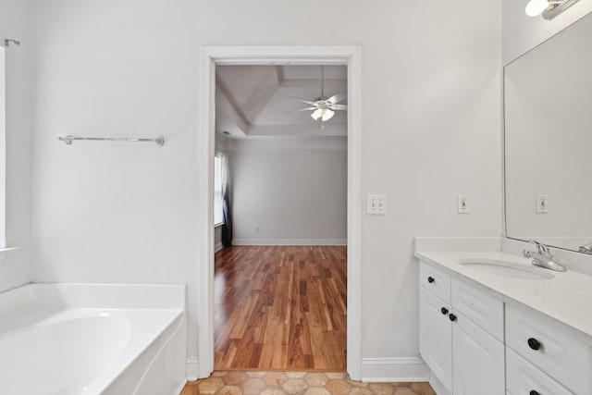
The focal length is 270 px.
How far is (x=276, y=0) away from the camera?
5.57 feet

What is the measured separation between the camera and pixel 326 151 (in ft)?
20.7

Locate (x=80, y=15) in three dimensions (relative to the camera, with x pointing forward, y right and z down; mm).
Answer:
(1696, -1374, -1164)

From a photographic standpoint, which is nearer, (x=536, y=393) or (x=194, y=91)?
(x=536, y=393)

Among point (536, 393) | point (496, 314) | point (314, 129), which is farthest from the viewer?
point (314, 129)

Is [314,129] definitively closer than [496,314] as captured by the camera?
No

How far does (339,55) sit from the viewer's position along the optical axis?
168 cm

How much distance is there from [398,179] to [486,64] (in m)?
0.91

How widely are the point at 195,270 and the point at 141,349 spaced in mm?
520

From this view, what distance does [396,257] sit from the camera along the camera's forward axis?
1.70 meters

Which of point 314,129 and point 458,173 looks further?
point 314,129

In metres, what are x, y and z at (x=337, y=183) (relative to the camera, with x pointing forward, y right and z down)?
(6.33, 0.98, -0.33)

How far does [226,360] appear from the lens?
73.7 inches

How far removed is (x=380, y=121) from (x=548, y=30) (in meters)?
0.94

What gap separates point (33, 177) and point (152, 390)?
1.49 meters

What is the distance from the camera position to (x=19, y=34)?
5.32 ft

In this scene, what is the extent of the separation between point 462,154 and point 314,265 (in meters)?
3.28

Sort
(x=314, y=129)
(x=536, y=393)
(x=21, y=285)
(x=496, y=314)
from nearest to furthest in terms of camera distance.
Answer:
(x=536, y=393) < (x=496, y=314) < (x=21, y=285) < (x=314, y=129)

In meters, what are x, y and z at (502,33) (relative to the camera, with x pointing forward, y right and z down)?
(1.67, 1.30, -1.03)

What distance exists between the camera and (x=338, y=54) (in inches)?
65.8

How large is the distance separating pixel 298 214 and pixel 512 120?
4977 millimetres

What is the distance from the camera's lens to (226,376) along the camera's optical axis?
170cm

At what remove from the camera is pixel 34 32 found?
1.68 metres
